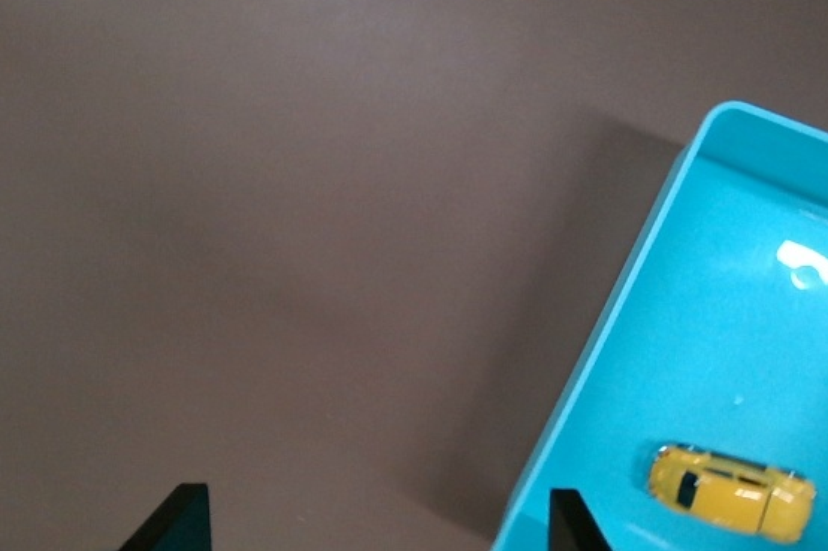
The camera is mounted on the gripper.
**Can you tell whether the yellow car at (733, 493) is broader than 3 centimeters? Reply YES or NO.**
YES

